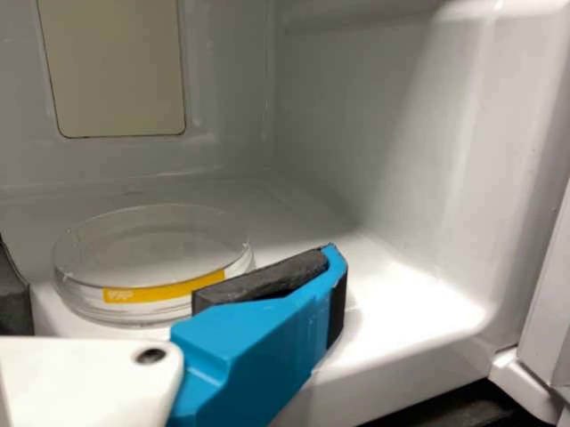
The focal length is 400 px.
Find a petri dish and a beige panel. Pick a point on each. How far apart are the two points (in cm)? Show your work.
Petri dish: at (152, 258), depth ≈ 21.2 cm
Beige panel: at (111, 67), depth ≈ 32.5 cm
Gap across the image ≈ 15.7 cm
Depth gap = 32.5 − 21.2 = 11.3 cm
Total distance = √(gap across the image² + depth gap²) = √(15.7² + 11.3²) = 19.3 cm
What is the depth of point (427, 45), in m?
0.20
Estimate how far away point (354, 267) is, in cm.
22.5
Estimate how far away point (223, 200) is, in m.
0.33
